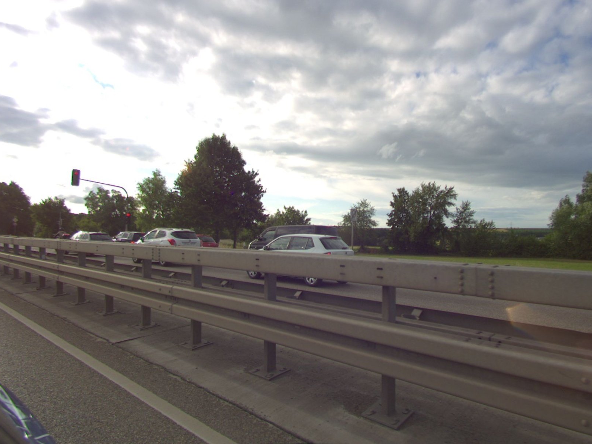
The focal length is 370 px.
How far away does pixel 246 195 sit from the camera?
3873cm

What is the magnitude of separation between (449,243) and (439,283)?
2574 inches

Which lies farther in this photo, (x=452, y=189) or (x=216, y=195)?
(x=452, y=189)

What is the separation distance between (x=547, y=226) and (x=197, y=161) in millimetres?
59680

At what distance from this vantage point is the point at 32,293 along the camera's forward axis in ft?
28.2

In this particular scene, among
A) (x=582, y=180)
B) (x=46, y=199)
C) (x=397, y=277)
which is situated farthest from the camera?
(x=582, y=180)

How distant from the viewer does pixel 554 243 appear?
2523 inches

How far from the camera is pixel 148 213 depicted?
40.1 metres

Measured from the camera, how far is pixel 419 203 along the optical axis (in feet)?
241

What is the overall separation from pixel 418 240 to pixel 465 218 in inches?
392

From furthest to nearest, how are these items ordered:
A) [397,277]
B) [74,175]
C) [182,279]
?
[74,175], [397,277], [182,279]

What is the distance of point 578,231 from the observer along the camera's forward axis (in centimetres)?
5904

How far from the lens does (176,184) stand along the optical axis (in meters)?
36.7

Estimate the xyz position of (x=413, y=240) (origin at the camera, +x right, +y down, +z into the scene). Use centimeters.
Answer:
(2319, 353, 7210)

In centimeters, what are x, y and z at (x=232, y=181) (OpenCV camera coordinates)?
(-661, -418, 3876)

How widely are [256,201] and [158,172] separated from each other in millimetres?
11573

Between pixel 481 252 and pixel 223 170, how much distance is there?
55056 millimetres

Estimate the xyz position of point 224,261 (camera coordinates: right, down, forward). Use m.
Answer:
(-4.32, 2.32, 22.42)

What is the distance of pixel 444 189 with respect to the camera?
72.9m

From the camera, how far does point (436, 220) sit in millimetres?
70460

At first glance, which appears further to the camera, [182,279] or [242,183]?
[242,183]

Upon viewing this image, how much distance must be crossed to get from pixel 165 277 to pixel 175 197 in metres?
24.8

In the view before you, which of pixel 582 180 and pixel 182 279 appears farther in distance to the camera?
pixel 582 180
